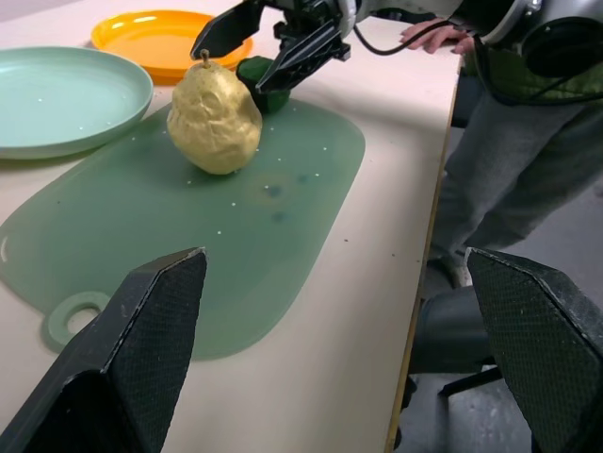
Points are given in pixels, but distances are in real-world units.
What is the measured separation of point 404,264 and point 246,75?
0.757 ft

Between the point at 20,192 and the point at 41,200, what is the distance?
22 mm

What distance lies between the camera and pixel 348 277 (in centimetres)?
25.2

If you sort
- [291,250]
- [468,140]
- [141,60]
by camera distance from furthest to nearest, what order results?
[468,140] > [141,60] > [291,250]

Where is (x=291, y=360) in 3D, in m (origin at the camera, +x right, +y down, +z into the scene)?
(-0.005, 0.072, 0.205)

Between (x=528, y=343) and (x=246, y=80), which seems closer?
(x=528, y=343)

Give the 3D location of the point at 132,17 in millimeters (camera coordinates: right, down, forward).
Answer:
(-228, -289, 501)

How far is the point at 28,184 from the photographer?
0.28m

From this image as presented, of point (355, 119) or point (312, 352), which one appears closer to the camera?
point (312, 352)

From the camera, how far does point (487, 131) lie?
0.80 m

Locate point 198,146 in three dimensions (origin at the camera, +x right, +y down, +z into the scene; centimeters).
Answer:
(-7.4, -6.0, 26.9)

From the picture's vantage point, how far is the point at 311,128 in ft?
1.24

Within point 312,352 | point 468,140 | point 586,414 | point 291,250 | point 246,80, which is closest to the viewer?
point 586,414

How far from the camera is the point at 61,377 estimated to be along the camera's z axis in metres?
0.06

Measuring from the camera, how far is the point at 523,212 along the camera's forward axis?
91.2 cm

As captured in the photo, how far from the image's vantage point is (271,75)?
26.3 centimetres

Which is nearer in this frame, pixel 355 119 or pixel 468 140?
pixel 355 119

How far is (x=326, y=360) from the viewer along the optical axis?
0.681 feet

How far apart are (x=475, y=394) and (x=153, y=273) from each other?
1047 millimetres

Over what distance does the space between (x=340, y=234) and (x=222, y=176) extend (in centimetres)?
10.8

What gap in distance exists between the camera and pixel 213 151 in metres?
0.27

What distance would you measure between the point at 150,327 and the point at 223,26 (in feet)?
0.96
